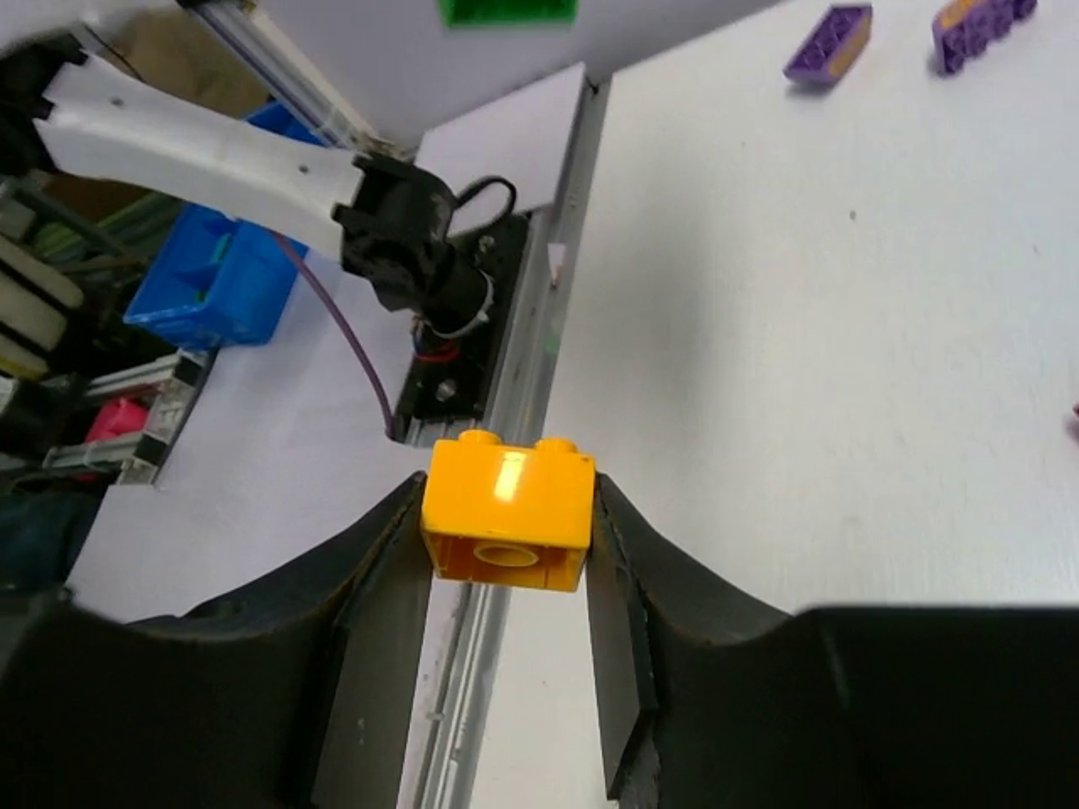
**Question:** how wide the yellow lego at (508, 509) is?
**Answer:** around 0.031m

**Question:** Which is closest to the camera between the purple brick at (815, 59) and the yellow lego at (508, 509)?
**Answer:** the yellow lego

